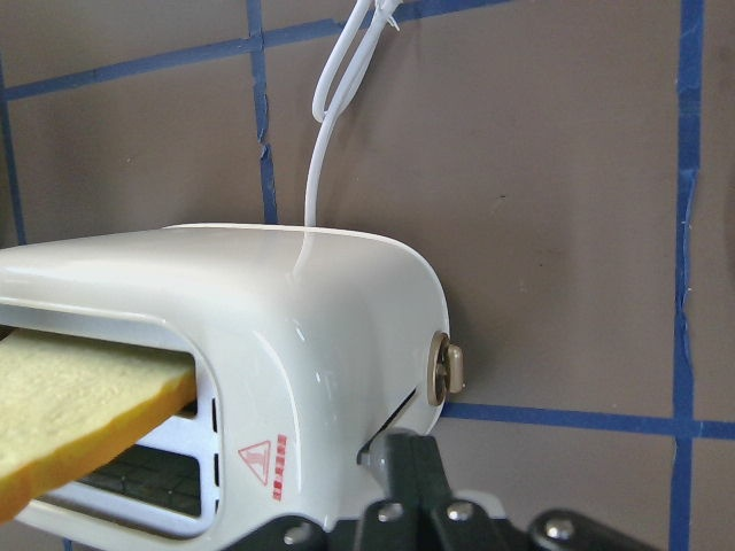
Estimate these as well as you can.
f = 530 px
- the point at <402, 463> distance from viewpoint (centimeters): 13.8
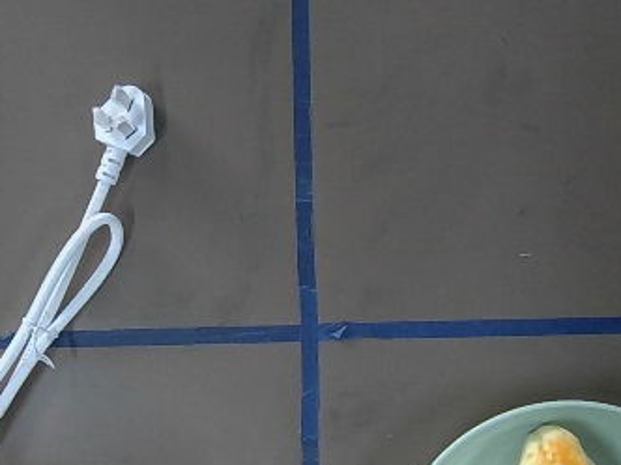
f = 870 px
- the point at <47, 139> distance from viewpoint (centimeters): 50.6
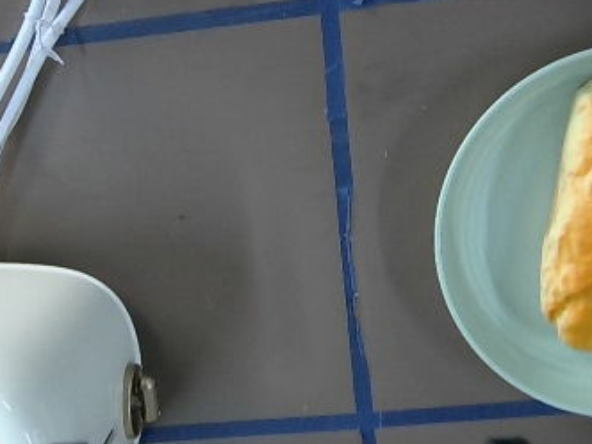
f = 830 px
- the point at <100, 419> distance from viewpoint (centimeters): 39.3
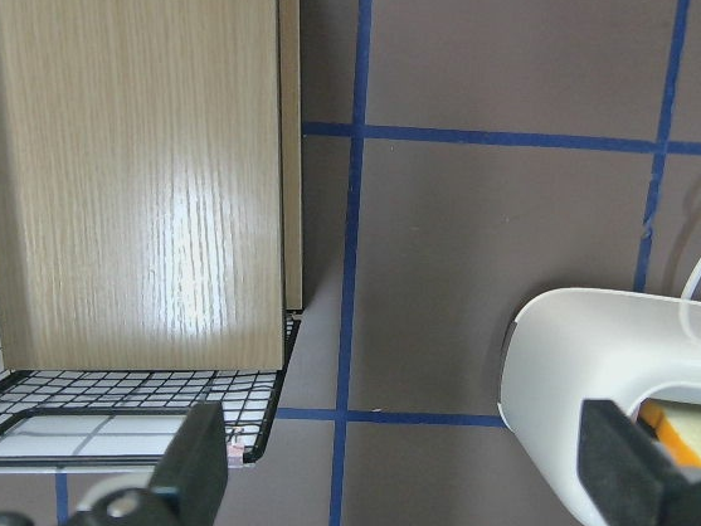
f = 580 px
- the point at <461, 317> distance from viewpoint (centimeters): 48.4
